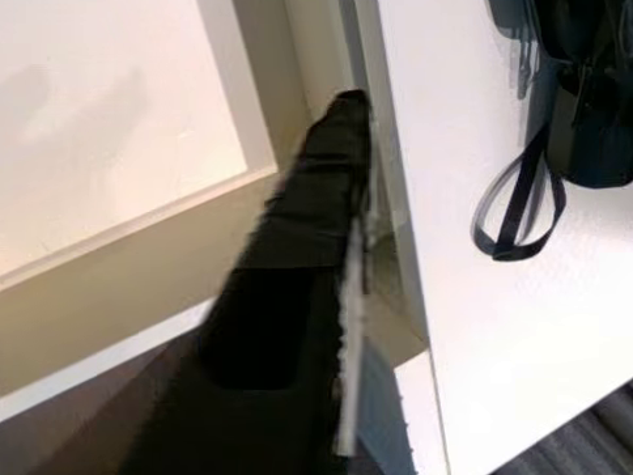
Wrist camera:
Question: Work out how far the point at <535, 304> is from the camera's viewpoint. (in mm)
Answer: 394

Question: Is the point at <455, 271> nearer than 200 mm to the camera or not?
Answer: no

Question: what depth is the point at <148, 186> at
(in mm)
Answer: 431

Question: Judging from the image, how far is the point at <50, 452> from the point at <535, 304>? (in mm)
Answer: 640

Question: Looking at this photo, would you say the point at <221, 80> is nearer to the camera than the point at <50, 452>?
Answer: yes

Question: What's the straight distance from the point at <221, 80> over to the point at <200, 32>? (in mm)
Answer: 28

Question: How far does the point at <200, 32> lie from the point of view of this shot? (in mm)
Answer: 393

